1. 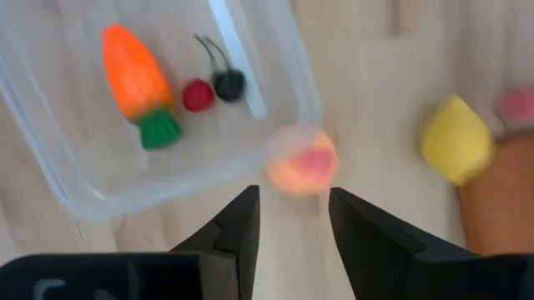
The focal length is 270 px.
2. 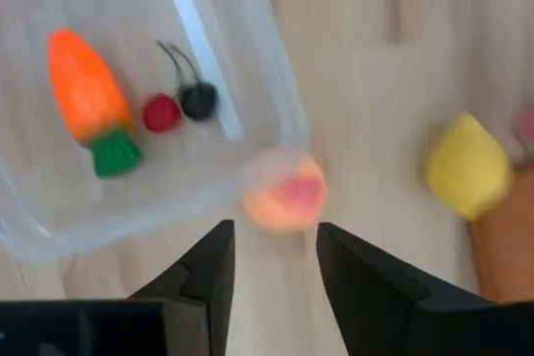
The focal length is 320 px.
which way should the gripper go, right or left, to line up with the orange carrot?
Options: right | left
left
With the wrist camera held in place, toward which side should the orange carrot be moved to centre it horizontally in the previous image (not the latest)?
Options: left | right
right
